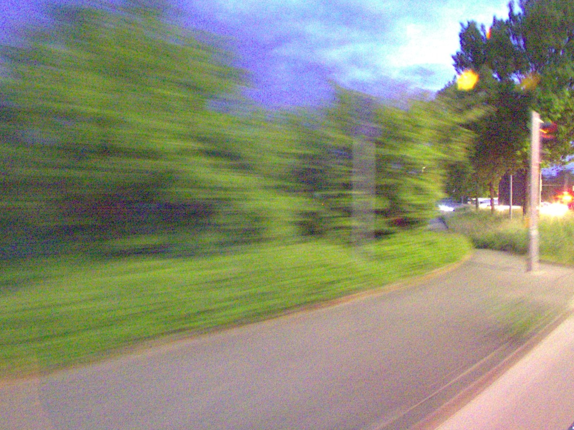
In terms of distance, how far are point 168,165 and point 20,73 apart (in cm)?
173

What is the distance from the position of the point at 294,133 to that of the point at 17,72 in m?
4.15

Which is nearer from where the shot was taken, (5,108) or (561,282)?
(5,108)

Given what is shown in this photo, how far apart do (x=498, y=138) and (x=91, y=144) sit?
19.0 meters

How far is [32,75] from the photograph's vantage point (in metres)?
4.03

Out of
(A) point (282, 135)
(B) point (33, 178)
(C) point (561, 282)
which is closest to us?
(B) point (33, 178)

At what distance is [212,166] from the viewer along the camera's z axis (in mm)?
5307

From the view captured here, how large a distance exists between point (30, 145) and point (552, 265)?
10637 millimetres

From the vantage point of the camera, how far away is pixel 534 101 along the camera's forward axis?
15798 mm

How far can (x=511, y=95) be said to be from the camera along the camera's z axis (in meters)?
18.6

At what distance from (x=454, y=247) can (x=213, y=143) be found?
21.3 ft

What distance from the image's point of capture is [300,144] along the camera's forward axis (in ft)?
24.9

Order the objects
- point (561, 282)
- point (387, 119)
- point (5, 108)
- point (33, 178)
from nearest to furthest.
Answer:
1. point (5, 108)
2. point (33, 178)
3. point (387, 119)
4. point (561, 282)

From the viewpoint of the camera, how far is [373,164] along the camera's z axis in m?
8.28

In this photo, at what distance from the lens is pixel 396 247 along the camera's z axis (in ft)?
26.4

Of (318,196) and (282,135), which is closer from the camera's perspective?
(282,135)

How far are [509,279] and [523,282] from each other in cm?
21

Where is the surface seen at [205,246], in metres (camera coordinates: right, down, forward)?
(-1.09, 0.40, 5.54)

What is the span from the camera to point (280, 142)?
6.57m

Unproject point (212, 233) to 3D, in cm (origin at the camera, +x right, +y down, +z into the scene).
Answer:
(-95, 22, 539)

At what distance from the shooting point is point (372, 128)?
7.50 meters

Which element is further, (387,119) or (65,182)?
(387,119)

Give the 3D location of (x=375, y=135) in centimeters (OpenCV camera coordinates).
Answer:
(161, -141, 784)
